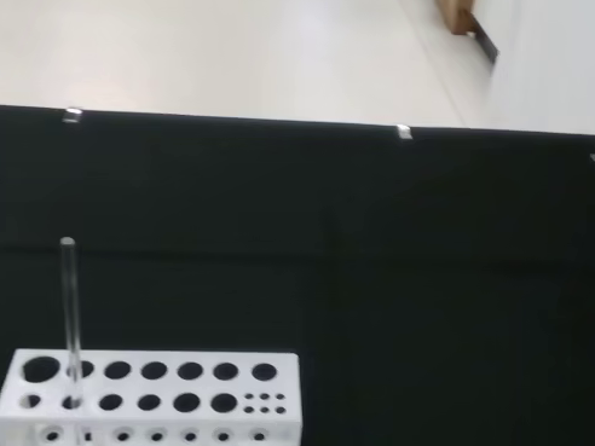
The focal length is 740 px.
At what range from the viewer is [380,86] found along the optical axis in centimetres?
310.9

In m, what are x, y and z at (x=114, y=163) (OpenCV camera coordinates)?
(-0.245, -0.080, 0.999)

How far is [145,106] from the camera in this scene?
2754 millimetres

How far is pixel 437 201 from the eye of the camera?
99.7 centimetres

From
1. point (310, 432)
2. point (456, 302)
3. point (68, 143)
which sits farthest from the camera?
point (68, 143)

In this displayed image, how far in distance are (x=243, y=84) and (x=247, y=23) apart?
2.057ft

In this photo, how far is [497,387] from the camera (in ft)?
2.407

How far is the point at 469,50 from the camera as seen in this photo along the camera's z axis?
3537mm

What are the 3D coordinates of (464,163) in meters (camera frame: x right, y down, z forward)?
(0.248, -0.088, 1.087)

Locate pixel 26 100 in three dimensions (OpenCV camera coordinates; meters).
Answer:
(-0.972, -0.440, 2.694)

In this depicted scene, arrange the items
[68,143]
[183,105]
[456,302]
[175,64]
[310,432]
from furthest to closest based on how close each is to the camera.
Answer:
1. [175,64]
2. [183,105]
3. [68,143]
4. [456,302]
5. [310,432]

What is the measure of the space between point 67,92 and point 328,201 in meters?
2.063

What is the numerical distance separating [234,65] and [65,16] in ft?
2.739

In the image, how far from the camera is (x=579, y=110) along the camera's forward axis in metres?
1.296

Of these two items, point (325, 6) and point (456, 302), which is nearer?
point (456, 302)

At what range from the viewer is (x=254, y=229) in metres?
0.910

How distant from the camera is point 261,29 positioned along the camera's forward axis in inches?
136.26

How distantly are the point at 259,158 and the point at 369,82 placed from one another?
2178 millimetres

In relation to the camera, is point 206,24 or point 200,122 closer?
point 200,122

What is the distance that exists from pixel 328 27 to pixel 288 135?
2.613 metres

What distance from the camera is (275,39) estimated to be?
3386 millimetres

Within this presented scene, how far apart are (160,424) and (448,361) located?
1.050 ft

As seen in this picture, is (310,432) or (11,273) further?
(11,273)
